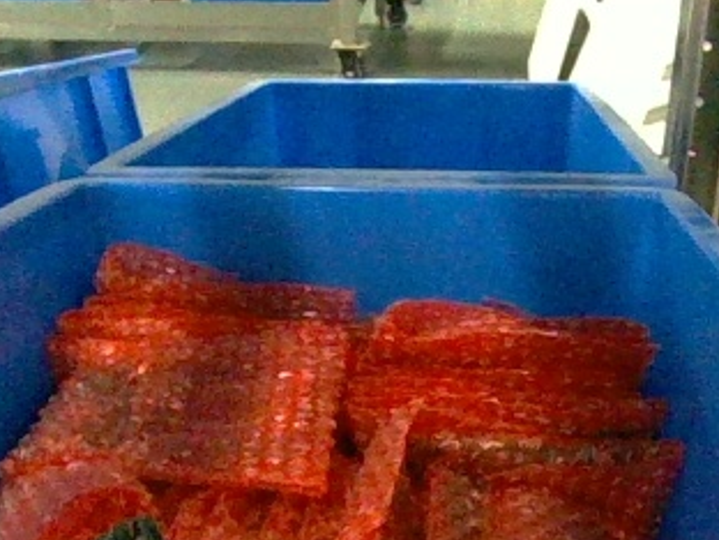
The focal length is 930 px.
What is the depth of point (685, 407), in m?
0.41
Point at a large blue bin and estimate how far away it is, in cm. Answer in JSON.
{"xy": [505, 132], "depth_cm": 96.9}
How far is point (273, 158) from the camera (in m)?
0.94
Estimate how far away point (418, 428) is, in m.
0.40
